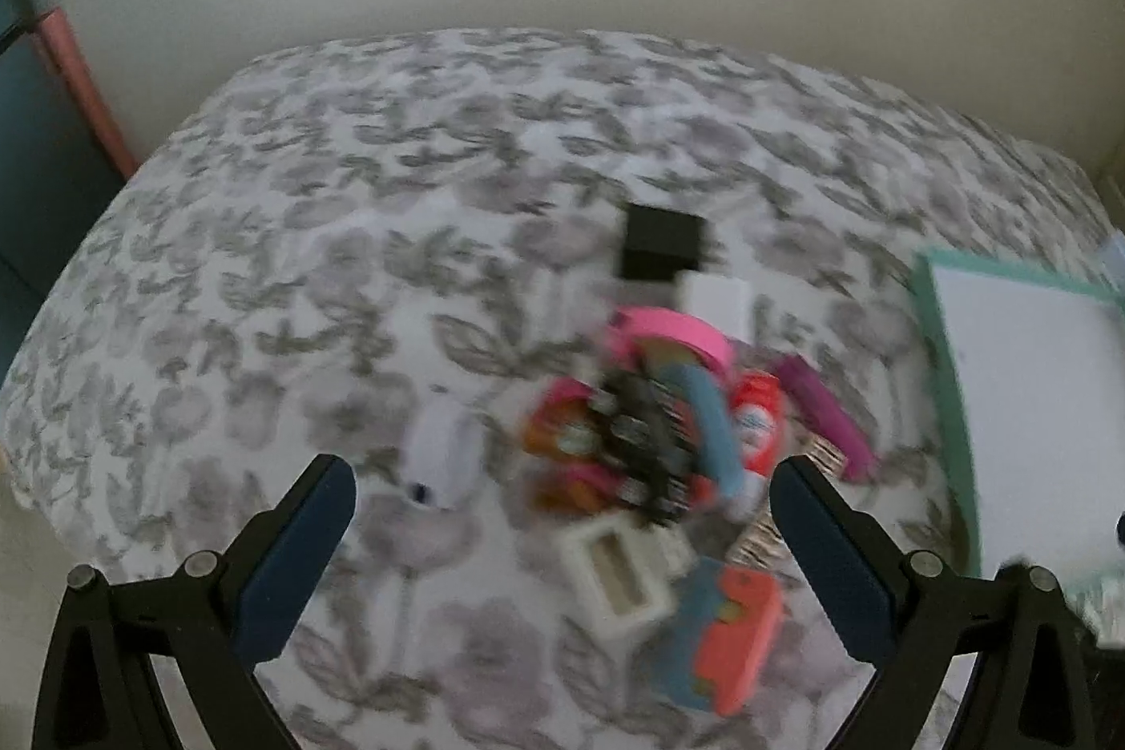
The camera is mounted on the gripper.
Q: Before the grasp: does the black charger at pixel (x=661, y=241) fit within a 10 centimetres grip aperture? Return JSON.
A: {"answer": true}
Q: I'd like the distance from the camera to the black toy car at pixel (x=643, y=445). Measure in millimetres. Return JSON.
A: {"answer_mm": 197}
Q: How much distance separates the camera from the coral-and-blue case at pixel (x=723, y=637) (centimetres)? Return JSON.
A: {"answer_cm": 16.5}
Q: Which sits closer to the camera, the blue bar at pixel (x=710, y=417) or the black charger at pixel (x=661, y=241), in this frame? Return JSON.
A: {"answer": "blue bar"}
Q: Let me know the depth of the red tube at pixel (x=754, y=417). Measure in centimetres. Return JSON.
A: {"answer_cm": 22.6}
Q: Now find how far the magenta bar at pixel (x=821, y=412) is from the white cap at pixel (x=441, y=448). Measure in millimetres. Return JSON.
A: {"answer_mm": 193}
